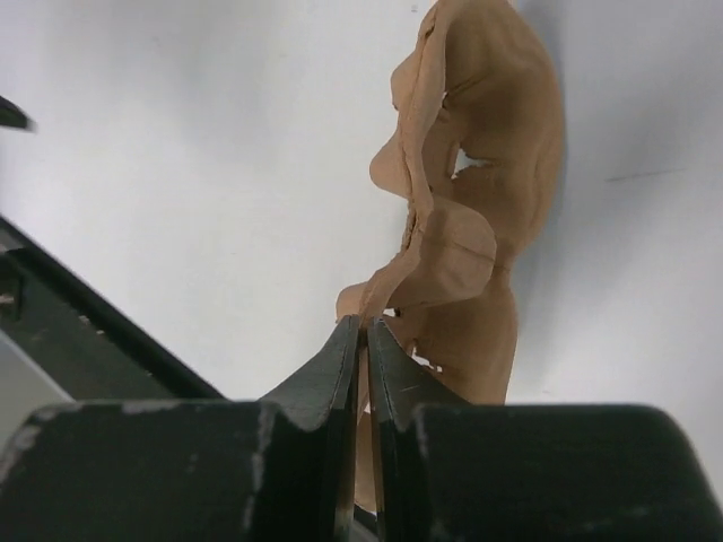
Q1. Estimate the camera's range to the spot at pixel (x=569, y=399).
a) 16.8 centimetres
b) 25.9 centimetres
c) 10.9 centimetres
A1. b)

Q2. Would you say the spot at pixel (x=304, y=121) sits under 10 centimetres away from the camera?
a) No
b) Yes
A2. a)

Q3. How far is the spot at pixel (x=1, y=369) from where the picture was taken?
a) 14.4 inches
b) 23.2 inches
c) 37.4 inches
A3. b)

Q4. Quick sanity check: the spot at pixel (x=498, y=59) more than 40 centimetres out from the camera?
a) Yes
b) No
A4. b)

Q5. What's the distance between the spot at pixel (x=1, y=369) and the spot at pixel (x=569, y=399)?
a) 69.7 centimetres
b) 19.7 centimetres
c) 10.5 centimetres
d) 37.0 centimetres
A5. a)

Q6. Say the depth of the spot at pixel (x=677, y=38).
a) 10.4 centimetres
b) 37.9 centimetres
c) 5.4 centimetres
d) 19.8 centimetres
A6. d)

